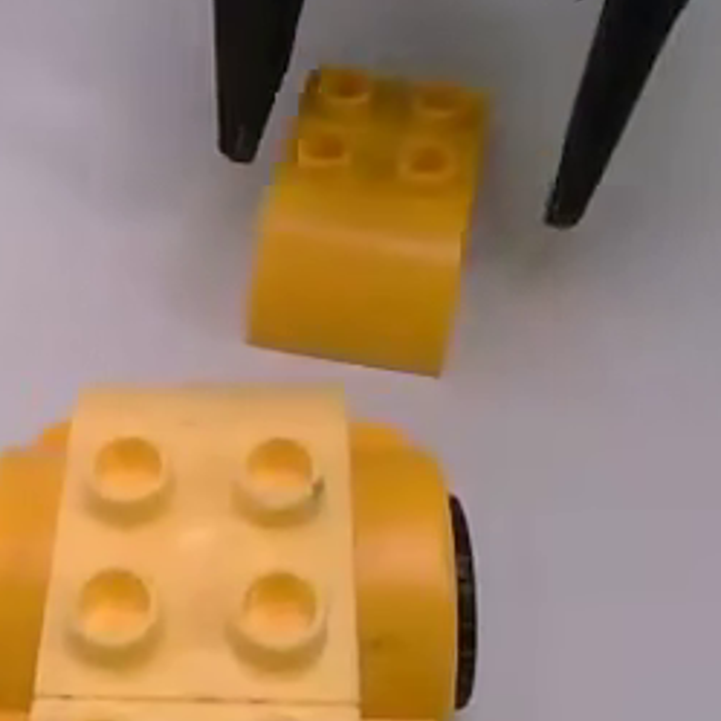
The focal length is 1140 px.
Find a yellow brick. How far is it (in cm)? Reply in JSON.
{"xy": [204, 560], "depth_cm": 11.8}
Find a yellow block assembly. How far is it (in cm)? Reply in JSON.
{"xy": [218, 629], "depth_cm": 11.4}
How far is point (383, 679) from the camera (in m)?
0.12
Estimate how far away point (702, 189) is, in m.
0.21
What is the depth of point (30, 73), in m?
0.24
